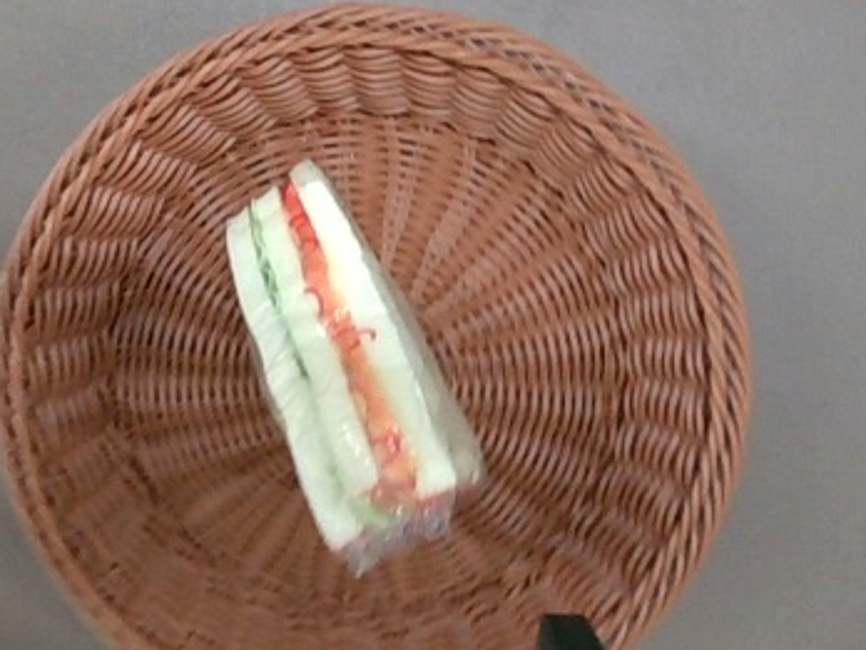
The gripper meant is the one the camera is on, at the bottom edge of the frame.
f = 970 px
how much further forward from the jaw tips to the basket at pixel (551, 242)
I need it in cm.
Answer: 24.7 cm
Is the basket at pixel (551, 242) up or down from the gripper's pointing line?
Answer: up
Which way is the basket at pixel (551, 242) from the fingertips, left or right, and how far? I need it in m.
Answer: right: 0.104 m
